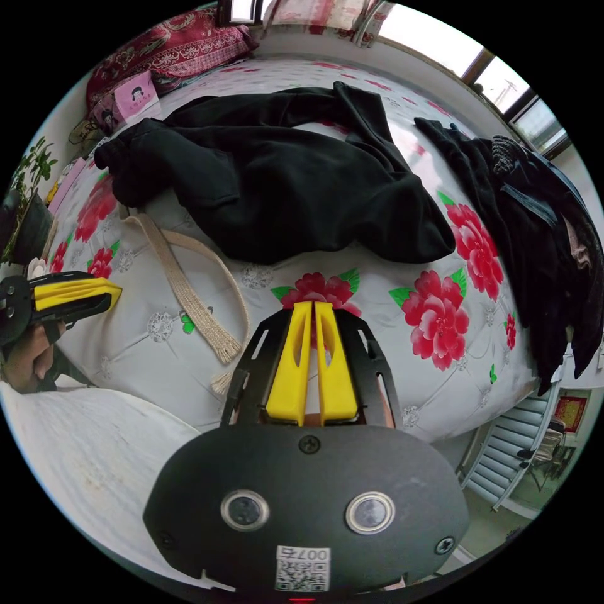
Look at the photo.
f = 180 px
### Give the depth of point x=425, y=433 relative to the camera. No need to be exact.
about 173 mm

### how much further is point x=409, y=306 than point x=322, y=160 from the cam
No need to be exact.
about 44 mm

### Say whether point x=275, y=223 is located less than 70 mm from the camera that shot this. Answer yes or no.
no

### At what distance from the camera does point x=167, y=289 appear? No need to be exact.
about 175 mm

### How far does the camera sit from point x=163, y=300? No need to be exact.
about 173 mm

